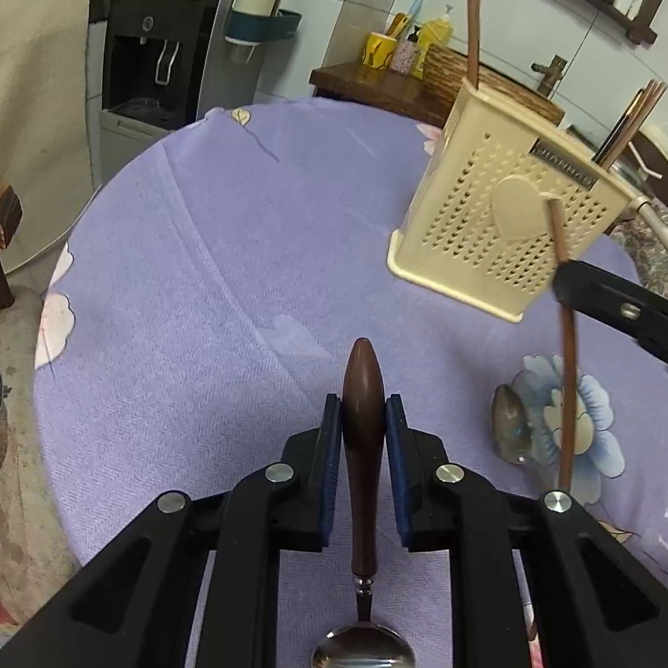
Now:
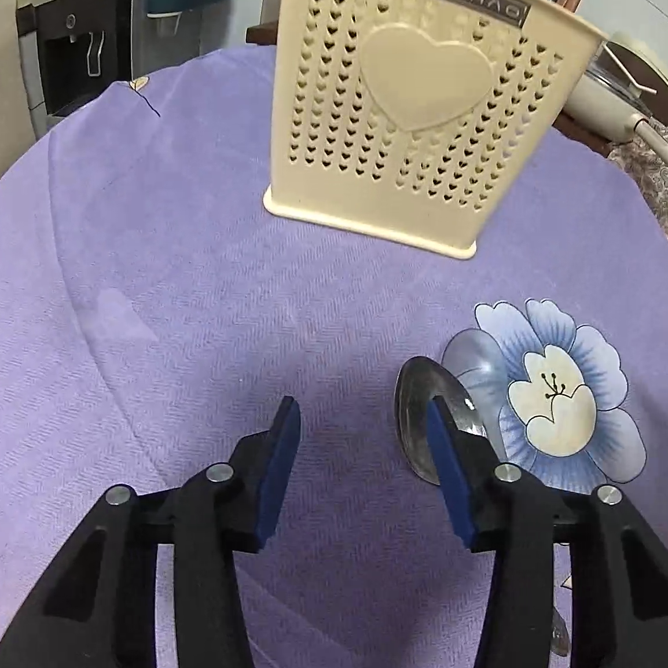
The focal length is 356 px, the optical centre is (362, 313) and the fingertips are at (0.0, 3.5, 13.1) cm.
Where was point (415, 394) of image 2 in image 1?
[498, 410]
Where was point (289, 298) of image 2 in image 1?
[419, 340]
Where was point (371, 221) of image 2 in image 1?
[461, 290]
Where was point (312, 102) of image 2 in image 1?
[452, 209]
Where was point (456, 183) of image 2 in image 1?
[523, 275]
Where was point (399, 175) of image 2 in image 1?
[491, 265]
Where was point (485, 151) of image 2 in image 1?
[547, 258]
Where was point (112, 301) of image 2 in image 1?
[290, 325]
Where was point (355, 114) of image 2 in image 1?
[477, 223]
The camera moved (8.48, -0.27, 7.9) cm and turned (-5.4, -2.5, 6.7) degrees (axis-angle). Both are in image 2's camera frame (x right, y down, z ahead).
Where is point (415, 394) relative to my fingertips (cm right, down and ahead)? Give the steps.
In image 1: (498, 410)
Lens distortion: too large to triangulate
Depth by eye ≈ 13.4 cm
Right of the camera = (x - centre x) · depth / focal length = (415 - 362) · 13.4 / 356 = 2.0 cm
Down from the camera = (y - centre y) · depth / focal length = (394 - 313) · 13.4 / 356 = 3.0 cm
Offset = (right, down, depth) - fingertips = (2.0, 3.0, 13.4) - (0.0, 3.5, 13.1) = (2.0, -0.5, 0.3) cm
Between the fingers? maybe
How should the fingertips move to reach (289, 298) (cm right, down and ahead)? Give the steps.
In image 1: (419, 340)
Lens distortion: small
Corrected for the turn = (419, 340) rotated by (5.4, 2.5, -6.7) degrees = (436, 299)
Shift in x = 436 - 289 = 147 px
Pixels from centre = 436 - 362 = 74 px
Depth = (focal length · move right - pixels from centre · move ahead) / shift = (356 · 8.48 - 74 · 7.9) / 147 = (3018.88 - 584.6) / 147 = 2434.28 / 147 = 16.6 cm
Right of the camera = (x - centre x) · depth / focal length = (289 - 362) · 16.6 / 356 = -3.4 cm
Down from the camera = (y - centre y) · depth / focal length = (298 - 313) · 16.6 / 356 = -0.7 cm
Offset = (right, down, depth) - fingertips = (-3.4, -0.7, 16.6) - (0.0, 3.5, 13.1) = (-3.4, -4.2, 3.5) cm
Between the fingers? no
